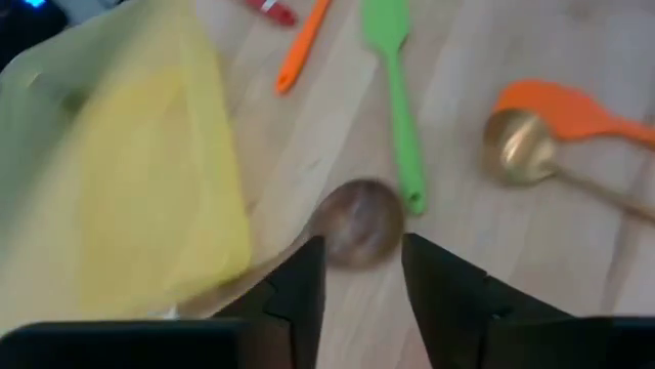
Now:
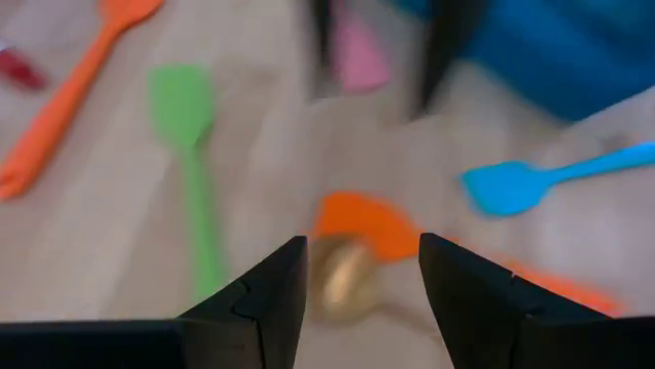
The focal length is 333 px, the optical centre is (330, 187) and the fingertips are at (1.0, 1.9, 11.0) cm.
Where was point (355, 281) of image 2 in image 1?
[529, 147]
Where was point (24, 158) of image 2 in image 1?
[291, 65]
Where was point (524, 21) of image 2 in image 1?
out of view
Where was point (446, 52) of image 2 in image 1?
out of view
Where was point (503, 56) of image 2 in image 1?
out of view
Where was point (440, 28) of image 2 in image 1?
out of view
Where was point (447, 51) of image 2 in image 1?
out of view
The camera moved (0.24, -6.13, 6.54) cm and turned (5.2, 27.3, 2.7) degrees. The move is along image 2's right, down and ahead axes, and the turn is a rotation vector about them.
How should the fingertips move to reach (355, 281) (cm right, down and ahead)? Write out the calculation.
Same point in image 1: (529, 147)
Lens distortion: small
Without the rotation = (529, 147) rotated by (-5.2, -27.3, -2.7) degrees = (349, 177)
Disparity in y = 177 - 281 = -104 px
Pixels from centre = 177 - 187 = -10 px
Depth = (focal length × move down - pixels from centre × move ahead) / disparity = (333 × (-6.13) - (-10) × 6.54) / (-104) = (-2041.29 - (-65.4)) / (-104) = -1975.89 / (-104) = 19.0 cm
Right of the camera = (x - centre x) × depth / focal length = (355 - 330) × 19.0 / 333 = 1.4 cm
Down from the camera = (y - centre y) × depth / focal length = (281 - 187) × 19.0 / 333 = 5.4 cm
From the fingertips = (right, down, depth) - fingertips = (1.4, 5.4, 19.0) - (1.0, 1.9, 11.0) = (0.4, 3.5, 8.0) cm
If I closed now, would that point be between the fingertips? no
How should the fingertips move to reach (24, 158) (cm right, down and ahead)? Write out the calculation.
Same point in image 1: (291, 65)
Lens distortion: small
Without the rotation = (291, 65) rotated by (-5.2, -27.3, -2.7) degrees = (104, 85)
Disparity in x = 104 - 24 = 80 px
Pixels from centre = 104 - 330 = -226 px
Depth = (focal length × move right - pixels from centre × move ahead) / disparity = (333 × 0.24 - (-226) × 6.54) / 80 = (79.92 - (-1478.04)) / 80 = 1557.96 / 80 = 19.5 cm
Right of the camera ≈ -18.2 cm
Down from the camera ≈ -1.8 cm
From the fingertips = (right, down, depth) - fingertips = (-18.2, -1.8, 19.5) - (1.0, 1.9, 11.0) = (-19.2, -3.7, 8.5) cm
If I closed now, would that point be between the fingertips? no
